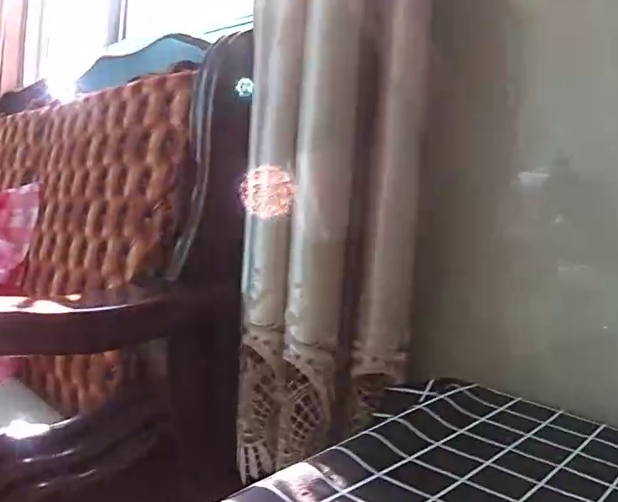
What's the depth of the point at [281, 231] in this frame?
approximately 0.624 meters

How far from the camera would you say the point at [347, 240] is?
approximately 0.618 meters

Is the point at [141, 121] more than 0.4 meters from where the picture was taken? (yes/no)
yes

Tell me the distance from the viewpoint to the point at [325, 335].
approximately 0.615 meters

Measure the point at [281, 231] to the point at [547, 22], straight line.
approximately 0.356 meters

If you stretched a string from the point at [325, 335] straight to the point at [395, 439], how long would it be?
approximately 0.166 meters

Compare the point at [547, 22] with the point at [31, 38]: which one is closer to the camera?
the point at [547, 22]

Depth of the point at [395, 439] from the viewer?
approximately 0.470 meters

